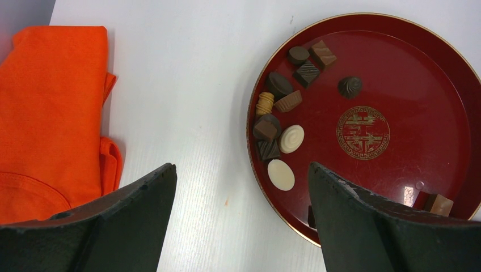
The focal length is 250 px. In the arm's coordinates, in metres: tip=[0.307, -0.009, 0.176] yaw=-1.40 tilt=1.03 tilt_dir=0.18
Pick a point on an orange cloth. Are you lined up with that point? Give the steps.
Orange cloth: pixel (60, 162)
Where the gripper would land, going straight down: (244, 170)
Gap right in the picture ~ -0.221 m
Gap up in the picture ~ 0.010 m
Picture right, in the arm's axes = (cos(yaw), sin(yaw)) = (cos(-1.40), sin(-1.40)) = (0.170, -0.985)
Picture up, in the arm's axes = (-sin(yaw), cos(yaw)) = (0.985, 0.170)
Move = gap right * picture right + gap up * picture up = -0.221 * (0.170, -0.985) + 0.010 * (0.985, 0.170) = (-0.028, 0.219) m
Target = tip + move = (0.307, -0.009) + (-0.028, 0.219) = (0.279, 0.210) m
Length of the move = sqrt((-0.028)**2 + 0.219**2) = 0.221 m
Lined up (within 0.02 m)? 0.221 >= 0.02, so no
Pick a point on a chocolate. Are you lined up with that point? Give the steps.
Chocolate: pixel (306, 75)
Where the gripper would land, going straight down: (244, 170)
Gap right in the picture ~ 0.079 m
Gap up in the picture ~ 0.118 m
Picture right, in the arm's axes = (cos(yaw), sin(yaw)) = (cos(-1.40), sin(-1.40)) = (0.170, -0.985)
Picture up, in the arm's axes = (-sin(yaw), cos(yaw)) = (0.985, 0.170)
Move = gap right * picture right + gap up * picture up = 0.079 * (0.170, -0.985) + 0.118 * (0.985, 0.170) = (0.130, -0.058) m
Target = tip + move = (0.307, -0.009) + (0.130, -0.058) = (0.437, -0.067) m
Length of the move = sqrt(0.130**2 + (-0.058)**2) = 0.142 m
Lined up (within 0.02 m)? 0.142 >= 0.02, so no
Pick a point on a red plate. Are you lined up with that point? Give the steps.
Red plate: pixel (420, 94)
Where the gripper would land, going straight down: (244, 170)
Gap right in the picture ~ 0.234 m
Gap up in the picture ~ 0.098 m
Picture right, in the arm's axes = (cos(yaw), sin(yaw)) = (cos(-1.40), sin(-1.40)) = (0.170, -0.985)
Picture up, in the arm's axes = (-sin(yaw), cos(yaw)) = (0.985, 0.170)
Move = gap right * picture right + gap up * picture up = 0.234 * (0.170, -0.985) + 0.098 * (0.985, 0.170) = (0.136, -0.214) m
Target = tip + move = (0.307, -0.009) + (0.136, -0.214) = (0.443, -0.223) m
Length of the move = sqrt(0.136**2 + (-0.214)**2) = 0.254 m
Lined up (within 0.02 m)? 0.254 >= 0.02, so no
